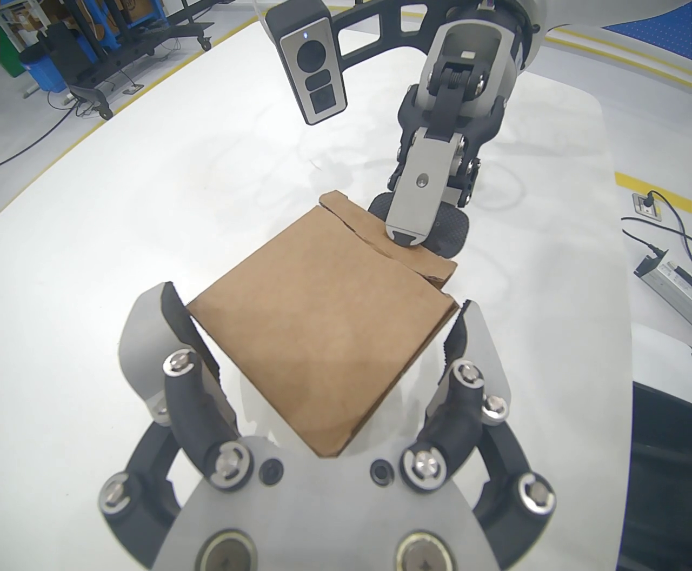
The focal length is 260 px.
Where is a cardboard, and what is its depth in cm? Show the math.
Pixel: (330, 312)
Opposite edges: (255, 386), (404, 248)
Size in pixels = √((404 - 255)² + (386 - 248)²) = 203 px
Real size ≈ 9.4 cm
Depth = focal length · real size / size in pixels = 260 · 9.4 / 203 = 12.0 cm
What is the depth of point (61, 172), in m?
0.275
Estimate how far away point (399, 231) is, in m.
0.130
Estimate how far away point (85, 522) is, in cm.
13.3
